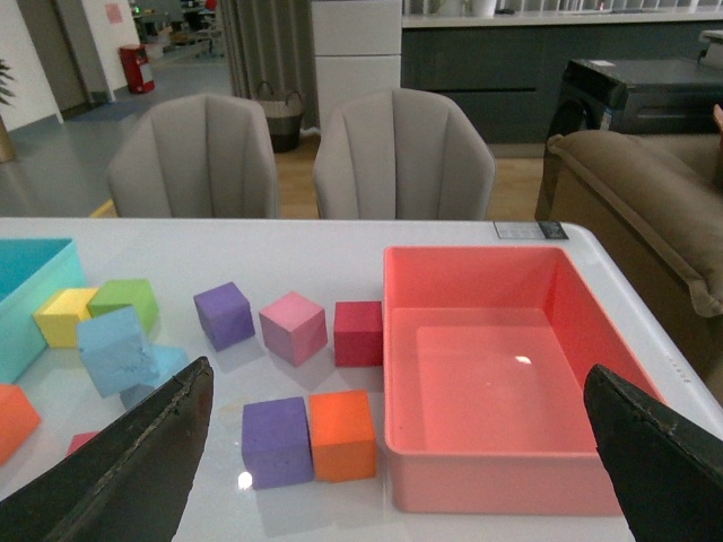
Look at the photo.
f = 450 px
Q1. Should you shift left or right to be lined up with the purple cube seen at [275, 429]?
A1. Left

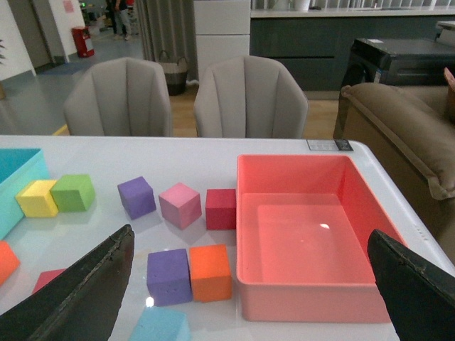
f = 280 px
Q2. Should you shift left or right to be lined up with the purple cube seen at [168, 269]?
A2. Left

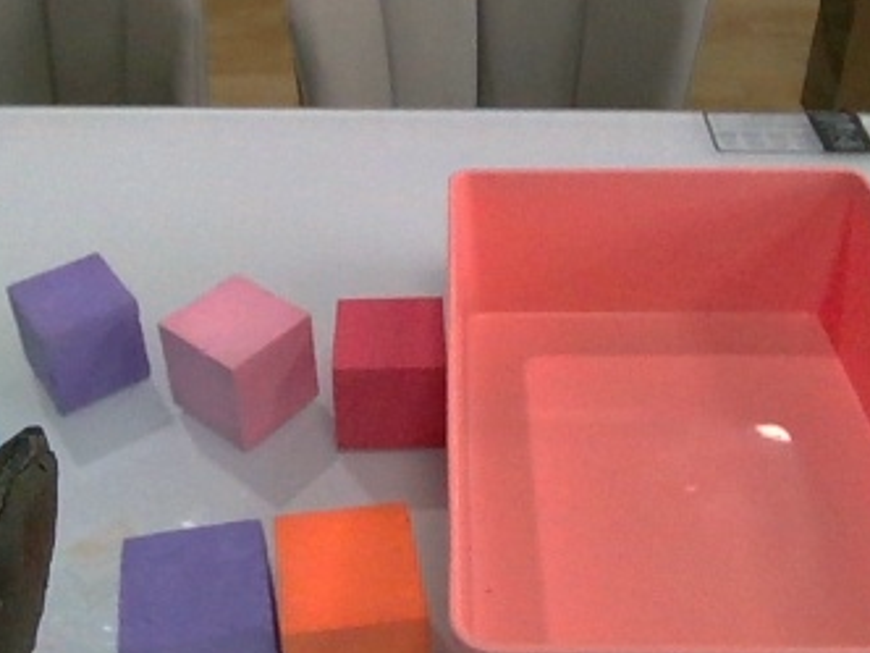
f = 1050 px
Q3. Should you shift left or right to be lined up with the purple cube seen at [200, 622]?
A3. Left

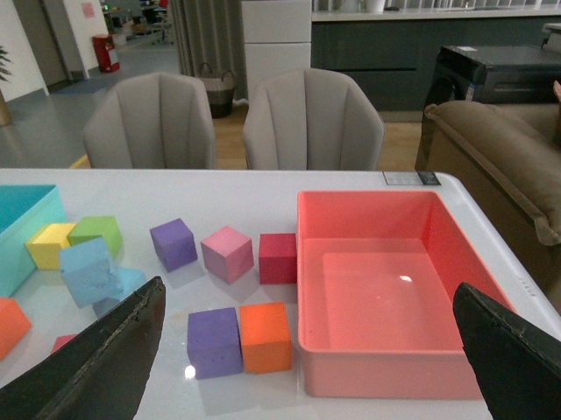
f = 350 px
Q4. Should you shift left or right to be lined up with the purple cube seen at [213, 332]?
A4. Left

